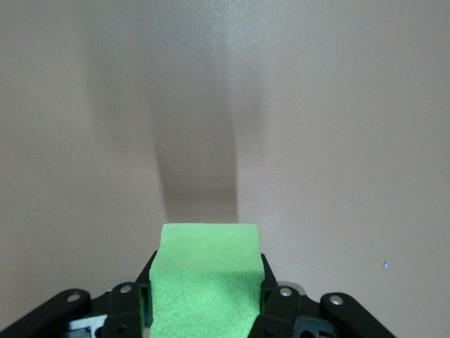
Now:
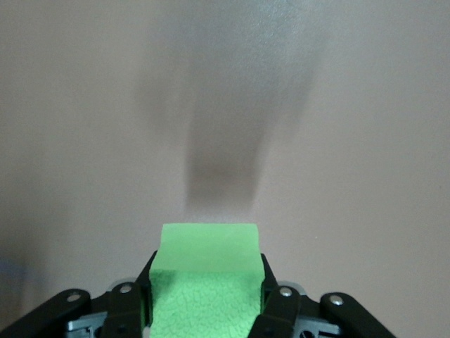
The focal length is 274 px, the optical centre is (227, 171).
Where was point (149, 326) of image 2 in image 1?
moved
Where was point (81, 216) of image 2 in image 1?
[108, 273]
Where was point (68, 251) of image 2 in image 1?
hidden
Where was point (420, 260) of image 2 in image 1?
out of view
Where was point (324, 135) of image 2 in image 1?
[311, 102]
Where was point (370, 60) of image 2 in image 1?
[328, 10]
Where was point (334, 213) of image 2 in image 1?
[354, 176]
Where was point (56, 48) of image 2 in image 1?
[26, 123]
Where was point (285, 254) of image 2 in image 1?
[320, 237]
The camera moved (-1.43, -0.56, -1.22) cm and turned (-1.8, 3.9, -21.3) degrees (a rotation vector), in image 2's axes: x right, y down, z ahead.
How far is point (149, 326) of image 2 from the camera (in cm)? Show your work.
Match in image 1: it moved, so can't triangulate
Depth by eye ≈ 12.6 cm
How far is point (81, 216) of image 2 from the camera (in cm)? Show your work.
Match in image 1: (108, 273)
Lens distortion: small
With the camera's turn undone = (108, 273) rotated by (1.8, -3.9, 21.3) degrees = (58, 212)
Disparity in x = 58 − 81 = -23 px
Pixels from centre = 58 − 227 = -169 px
Depth = (focal length × move right − pixels from centre × move ahead) / disparity = (274 × (-1.43) − (-169) × (-1.22)) / (-23) = (-391.82 − 206.18) / (-23) = -598 / (-23) = 26.0 cm
